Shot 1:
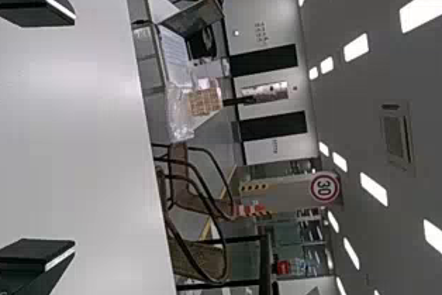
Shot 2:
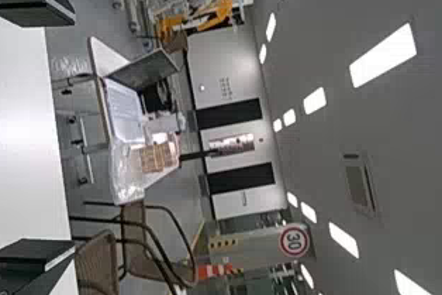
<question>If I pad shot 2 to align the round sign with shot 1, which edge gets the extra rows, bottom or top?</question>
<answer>Bottom</answer>
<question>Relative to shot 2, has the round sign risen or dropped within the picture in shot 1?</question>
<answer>Risen</answer>
